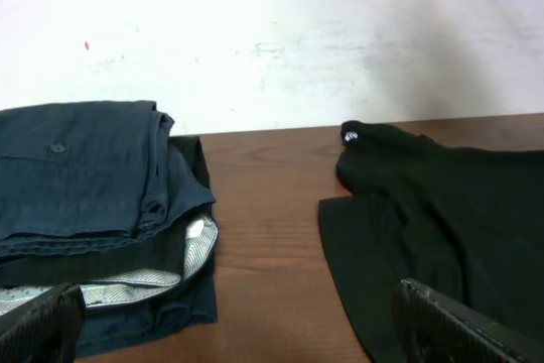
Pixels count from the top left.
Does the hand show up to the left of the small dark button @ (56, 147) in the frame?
No
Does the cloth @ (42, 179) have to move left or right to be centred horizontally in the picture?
Right
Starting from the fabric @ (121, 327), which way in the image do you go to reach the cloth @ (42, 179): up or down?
Up
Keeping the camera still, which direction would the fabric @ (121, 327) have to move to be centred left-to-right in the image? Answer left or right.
Right
